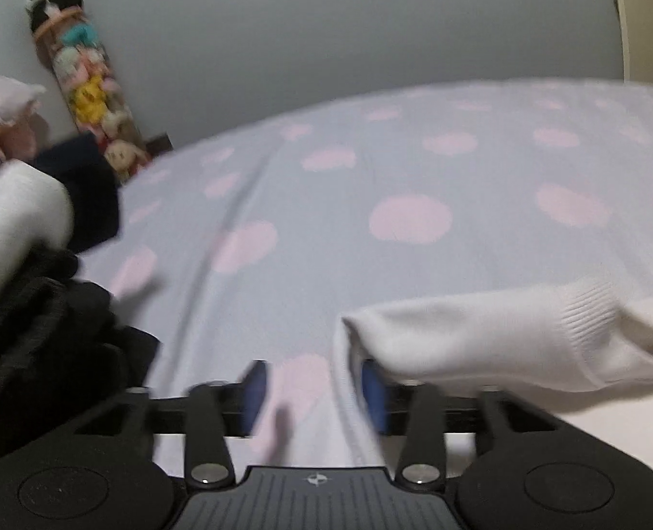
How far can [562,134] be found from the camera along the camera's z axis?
0.37 m

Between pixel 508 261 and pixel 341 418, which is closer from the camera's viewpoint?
pixel 341 418

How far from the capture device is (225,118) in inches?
56.15

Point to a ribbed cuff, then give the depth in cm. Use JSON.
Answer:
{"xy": [591, 322], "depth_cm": 11.3}

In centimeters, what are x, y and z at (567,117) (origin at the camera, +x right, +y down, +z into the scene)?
(36.0, -22.4, 41.2)

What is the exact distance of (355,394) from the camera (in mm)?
169

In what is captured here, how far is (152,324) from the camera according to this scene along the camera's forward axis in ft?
0.87

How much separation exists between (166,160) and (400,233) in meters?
0.63

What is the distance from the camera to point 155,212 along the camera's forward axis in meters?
0.46

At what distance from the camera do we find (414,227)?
0.922ft

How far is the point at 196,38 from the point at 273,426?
153.8 cm

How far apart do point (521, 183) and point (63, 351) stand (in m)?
0.38

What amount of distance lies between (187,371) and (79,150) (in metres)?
0.18

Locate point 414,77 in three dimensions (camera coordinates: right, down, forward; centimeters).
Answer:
(35.4, -75.7, 126.9)

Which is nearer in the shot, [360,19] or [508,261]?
[508,261]

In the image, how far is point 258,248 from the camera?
31.1cm

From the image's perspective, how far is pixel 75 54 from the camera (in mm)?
1026

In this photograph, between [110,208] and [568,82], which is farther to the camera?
[568,82]

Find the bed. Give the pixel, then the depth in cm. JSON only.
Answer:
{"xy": [410, 178], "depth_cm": 34.8}
